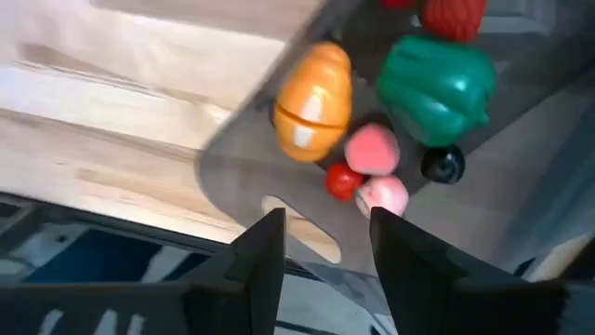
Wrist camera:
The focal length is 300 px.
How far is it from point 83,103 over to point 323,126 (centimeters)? Approximately 19.0 cm.
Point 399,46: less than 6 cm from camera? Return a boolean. False
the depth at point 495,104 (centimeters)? Approximately 17.8 cm.
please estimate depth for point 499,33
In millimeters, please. Approximately 159 mm.
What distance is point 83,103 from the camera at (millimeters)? Approximately 226 mm.
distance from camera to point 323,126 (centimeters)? Approximately 16.5 cm.
